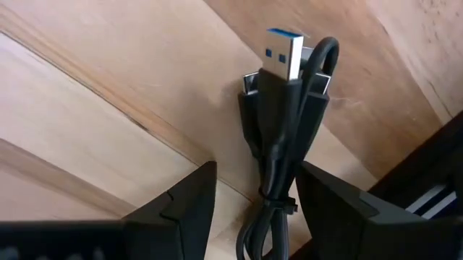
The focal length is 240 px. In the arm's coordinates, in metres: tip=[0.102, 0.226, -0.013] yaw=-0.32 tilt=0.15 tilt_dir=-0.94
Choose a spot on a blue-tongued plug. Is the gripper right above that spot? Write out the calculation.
Blue-tongued plug: at (286, 52)
Spot straight below the gripper: (258, 170)
Error right in the picture ≈ 0.002 m
Error up in the picture ≈ 0.054 m
Picture right, in the arm's axes = (cos(yaw), sin(yaw)) = (cos(-0.32), sin(-0.32)) = (0.949, -0.315)
Picture up, in the arm's axes = (-sin(yaw), cos(yaw)) = (0.315, 0.949)
Move = error right * picture right + error up * picture up = 0.002 * (0.949, -0.315) + 0.054 * (0.315, 0.949) = (0.019, 0.051) m
Target = tip + move = (0.102, 0.226) + (0.019, 0.051) = (0.121, 0.277) m
Length of the move = sqrt(0.019^2 + 0.051^2) = 0.054 m
Lined up (within 0.02 m)? 0.054 >= 0.02, so no
